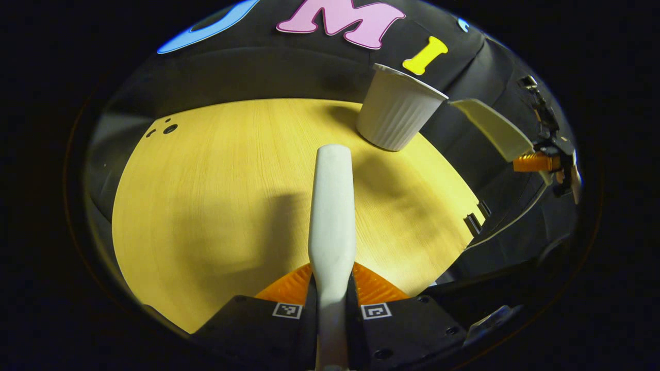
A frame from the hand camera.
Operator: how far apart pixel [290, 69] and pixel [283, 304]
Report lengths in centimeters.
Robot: 60.8 cm
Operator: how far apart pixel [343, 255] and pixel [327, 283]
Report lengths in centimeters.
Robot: 2.6 cm
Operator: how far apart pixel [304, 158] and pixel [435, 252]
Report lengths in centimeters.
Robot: 37.1 cm
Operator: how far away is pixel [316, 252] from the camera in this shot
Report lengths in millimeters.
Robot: 108 mm
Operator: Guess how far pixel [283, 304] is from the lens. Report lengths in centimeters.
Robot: 6.7 cm
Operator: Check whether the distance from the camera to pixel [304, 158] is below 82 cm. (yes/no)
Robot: Yes
